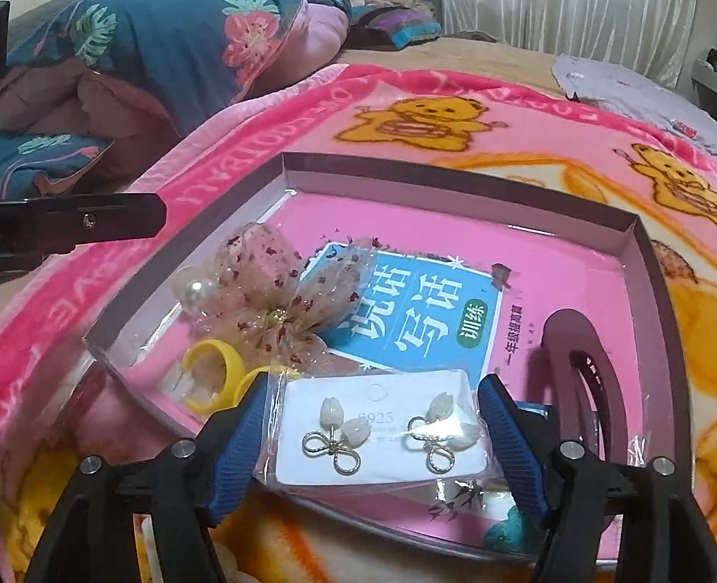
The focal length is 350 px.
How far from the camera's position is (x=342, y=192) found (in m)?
0.287

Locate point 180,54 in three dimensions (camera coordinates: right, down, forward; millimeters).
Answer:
(-247, -320, 343)

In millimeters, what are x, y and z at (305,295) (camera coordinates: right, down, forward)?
(-27, 2, 172)

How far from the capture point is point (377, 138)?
0.376 m

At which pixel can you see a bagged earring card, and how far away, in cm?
[381,424], 10.0 cm

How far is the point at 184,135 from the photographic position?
1.330 ft

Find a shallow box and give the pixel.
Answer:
(646, 283)

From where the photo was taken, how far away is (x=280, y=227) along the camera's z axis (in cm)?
26.8

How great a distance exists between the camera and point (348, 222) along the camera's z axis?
0.858ft

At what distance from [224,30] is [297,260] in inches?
17.54

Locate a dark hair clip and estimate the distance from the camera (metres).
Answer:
(584, 367), 0.124 metres

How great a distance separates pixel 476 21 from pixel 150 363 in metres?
2.775

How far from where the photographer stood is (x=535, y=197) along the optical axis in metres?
0.222

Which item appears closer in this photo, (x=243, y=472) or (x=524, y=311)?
(x=243, y=472)

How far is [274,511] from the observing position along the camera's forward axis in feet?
0.410

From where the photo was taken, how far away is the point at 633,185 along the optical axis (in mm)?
284

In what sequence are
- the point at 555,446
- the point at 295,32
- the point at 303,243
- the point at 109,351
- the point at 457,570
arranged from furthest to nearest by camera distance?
the point at 295,32
the point at 303,243
the point at 109,351
the point at 457,570
the point at 555,446

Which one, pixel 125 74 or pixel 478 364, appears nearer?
pixel 478 364

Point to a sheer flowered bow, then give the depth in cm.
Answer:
(279, 299), 17.6 cm

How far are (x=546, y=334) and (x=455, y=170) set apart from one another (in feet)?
0.485

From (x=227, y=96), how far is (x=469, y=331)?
0.473 meters
